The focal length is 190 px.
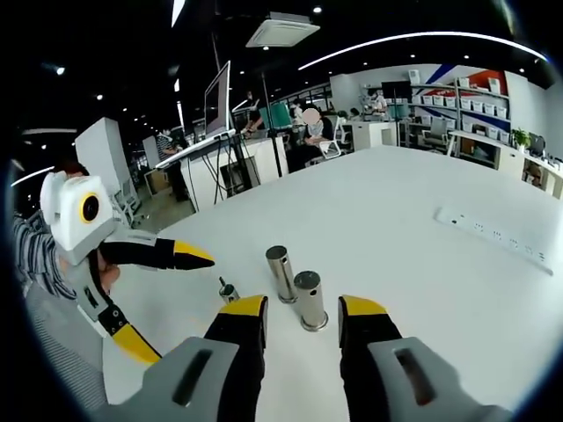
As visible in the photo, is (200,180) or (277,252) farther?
(200,180)

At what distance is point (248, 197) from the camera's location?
47.0 centimetres

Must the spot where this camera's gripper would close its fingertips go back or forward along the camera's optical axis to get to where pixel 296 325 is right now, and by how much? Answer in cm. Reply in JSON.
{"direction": "forward", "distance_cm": 2.9}

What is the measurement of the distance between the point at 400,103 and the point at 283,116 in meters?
3.944

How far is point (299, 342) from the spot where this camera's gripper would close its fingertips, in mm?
54

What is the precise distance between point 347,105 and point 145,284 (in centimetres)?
606.0

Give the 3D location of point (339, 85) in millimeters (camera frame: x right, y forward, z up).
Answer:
(1438, 4674, 4050)

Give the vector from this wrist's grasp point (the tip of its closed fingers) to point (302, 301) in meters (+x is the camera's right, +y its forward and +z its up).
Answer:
(0.003, 0.003, -0.004)

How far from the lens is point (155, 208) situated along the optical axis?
121.39 inches

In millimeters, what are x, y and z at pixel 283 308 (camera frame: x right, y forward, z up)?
(-10, 176, -97)

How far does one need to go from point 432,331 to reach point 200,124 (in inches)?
203.71

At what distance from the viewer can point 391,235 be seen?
9.62 inches

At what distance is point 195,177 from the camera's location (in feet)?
5.647

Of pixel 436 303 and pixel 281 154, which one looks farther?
pixel 281 154

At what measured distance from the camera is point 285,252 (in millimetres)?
158

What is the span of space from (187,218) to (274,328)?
1.259 feet

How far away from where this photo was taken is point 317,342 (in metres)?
0.136

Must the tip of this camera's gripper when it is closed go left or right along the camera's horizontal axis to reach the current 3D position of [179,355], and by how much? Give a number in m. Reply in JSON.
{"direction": "left", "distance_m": 0.047}

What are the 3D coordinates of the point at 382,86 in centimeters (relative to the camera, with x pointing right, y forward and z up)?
(179.8, 277.3, 259.5)

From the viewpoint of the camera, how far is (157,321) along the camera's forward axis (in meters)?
0.160

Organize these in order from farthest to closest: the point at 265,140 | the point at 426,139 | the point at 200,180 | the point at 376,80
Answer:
the point at 376,80 → the point at 426,139 → the point at 265,140 → the point at 200,180

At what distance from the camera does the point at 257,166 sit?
1.942 metres

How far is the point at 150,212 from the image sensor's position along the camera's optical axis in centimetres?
296.4

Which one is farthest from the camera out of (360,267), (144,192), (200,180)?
(144,192)

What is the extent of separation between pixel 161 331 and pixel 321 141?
92.79 inches

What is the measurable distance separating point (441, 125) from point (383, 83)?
1743 mm
